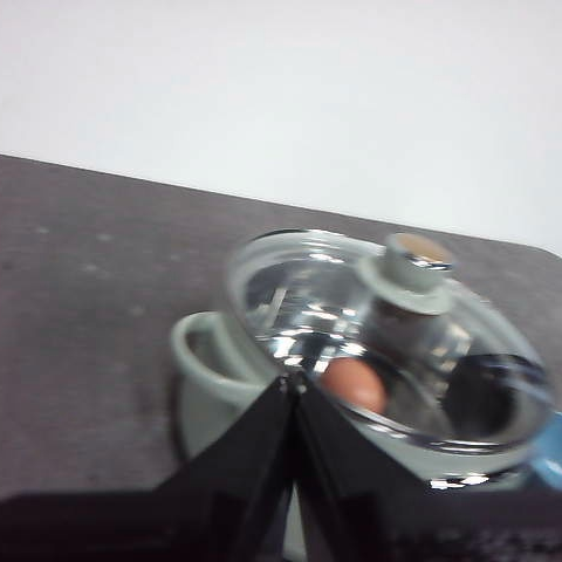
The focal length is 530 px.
[INFO] the lid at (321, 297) lateral side relative to the gripper: right
[INFO] the brown egg lateral side relative to the gripper: right
[INFO] range to the lid: 46 cm
[INFO] remaining gripper advance to the brown egg: 22 cm
